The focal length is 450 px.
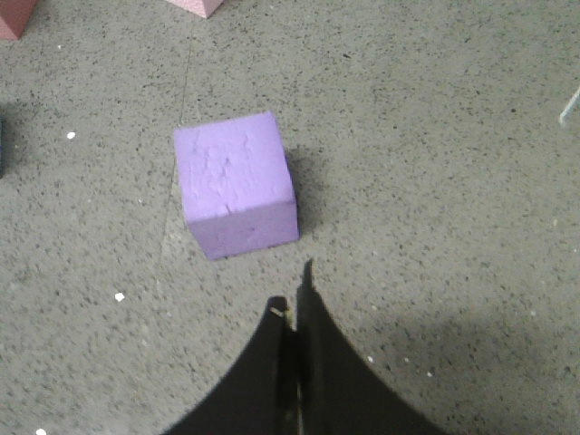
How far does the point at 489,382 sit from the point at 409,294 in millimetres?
60

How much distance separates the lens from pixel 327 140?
0.315 m

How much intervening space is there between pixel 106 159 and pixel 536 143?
0.974 ft

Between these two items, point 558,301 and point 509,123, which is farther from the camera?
point 509,123

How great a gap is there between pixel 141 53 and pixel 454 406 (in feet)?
1.083

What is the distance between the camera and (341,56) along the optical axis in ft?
1.142

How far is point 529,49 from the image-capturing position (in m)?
0.341

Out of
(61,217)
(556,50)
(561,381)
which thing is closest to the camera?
(561,381)

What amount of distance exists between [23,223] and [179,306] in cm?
12.5

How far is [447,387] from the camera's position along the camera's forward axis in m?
0.241

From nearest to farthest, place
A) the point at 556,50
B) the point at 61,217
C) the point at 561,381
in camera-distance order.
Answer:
1. the point at 561,381
2. the point at 61,217
3. the point at 556,50

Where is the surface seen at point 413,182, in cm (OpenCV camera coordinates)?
(8.4, -1.6, 29.7)

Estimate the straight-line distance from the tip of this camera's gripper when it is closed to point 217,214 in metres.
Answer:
0.122

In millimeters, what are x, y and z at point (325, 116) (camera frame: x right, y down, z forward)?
(28, -66, 324)

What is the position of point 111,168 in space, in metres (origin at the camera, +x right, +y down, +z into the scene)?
(-0.123, -0.027, 0.315)

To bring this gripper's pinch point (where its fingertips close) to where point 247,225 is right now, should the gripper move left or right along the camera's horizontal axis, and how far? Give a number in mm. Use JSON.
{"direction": "left", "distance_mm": 25}

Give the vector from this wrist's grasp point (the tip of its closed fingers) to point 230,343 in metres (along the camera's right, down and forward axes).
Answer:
(-0.035, 0.046, 0.141)

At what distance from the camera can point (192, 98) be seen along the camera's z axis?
0.338 m

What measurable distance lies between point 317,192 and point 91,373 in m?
0.172

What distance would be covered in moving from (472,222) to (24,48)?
372 millimetres

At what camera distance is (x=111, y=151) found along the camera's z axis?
1.052 feet

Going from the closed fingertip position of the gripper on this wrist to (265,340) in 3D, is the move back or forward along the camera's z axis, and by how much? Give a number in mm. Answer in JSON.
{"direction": "back", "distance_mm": 27}

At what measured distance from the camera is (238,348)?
0.256 meters

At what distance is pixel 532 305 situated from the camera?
0.258m

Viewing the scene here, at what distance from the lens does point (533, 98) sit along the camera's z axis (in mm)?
321

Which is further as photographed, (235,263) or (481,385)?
(235,263)

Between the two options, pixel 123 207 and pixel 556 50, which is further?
pixel 556 50
